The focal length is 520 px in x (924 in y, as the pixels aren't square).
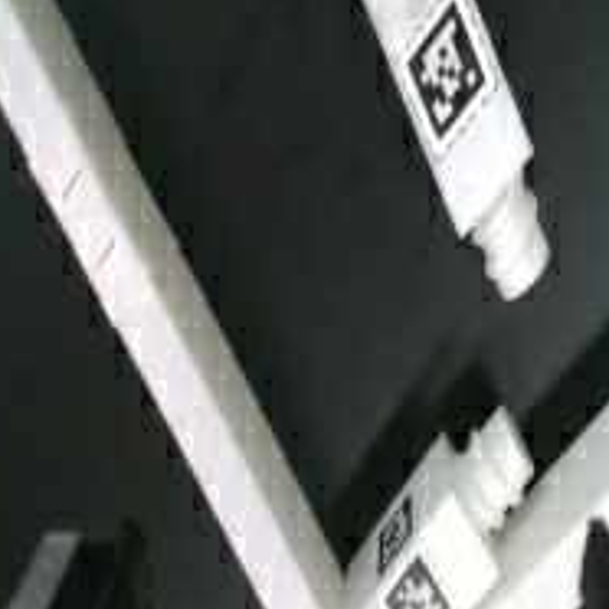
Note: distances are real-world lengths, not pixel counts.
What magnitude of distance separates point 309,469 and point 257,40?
0.11m

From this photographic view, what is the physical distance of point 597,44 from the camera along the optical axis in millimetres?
197

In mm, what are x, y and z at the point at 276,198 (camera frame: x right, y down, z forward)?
(-12, -26, 228)

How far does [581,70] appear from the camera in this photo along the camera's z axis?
19.9 centimetres

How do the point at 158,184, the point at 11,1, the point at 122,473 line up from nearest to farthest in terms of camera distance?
1. the point at 11,1
2. the point at 158,184
3. the point at 122,473

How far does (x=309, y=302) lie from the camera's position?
233mm

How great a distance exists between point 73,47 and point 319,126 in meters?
0.11

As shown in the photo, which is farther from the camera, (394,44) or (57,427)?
(57,427)

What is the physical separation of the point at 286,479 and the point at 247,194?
0.07m

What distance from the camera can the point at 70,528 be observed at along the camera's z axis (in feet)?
0.91

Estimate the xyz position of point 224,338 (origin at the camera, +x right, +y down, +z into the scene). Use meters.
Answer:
(-0.037, 0.009, 0.239)

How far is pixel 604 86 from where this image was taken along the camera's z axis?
0.653 ft

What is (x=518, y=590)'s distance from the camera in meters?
0.21

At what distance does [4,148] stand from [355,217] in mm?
163

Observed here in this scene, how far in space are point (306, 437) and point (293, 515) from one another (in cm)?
2.3

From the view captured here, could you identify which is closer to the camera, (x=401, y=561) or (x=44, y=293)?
(x=401, y=561)

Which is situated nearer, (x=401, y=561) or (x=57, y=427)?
(x=401, y=561)

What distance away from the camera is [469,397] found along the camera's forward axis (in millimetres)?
228

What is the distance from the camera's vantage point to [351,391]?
9.31 inches

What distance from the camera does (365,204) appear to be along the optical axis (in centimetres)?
22.2

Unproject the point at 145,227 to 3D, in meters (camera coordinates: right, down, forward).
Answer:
(-0.068, -0.019, 0.225)

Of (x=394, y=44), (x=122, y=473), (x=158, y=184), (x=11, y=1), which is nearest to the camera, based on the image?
(x=394, y=44)

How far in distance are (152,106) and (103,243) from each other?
0.04m
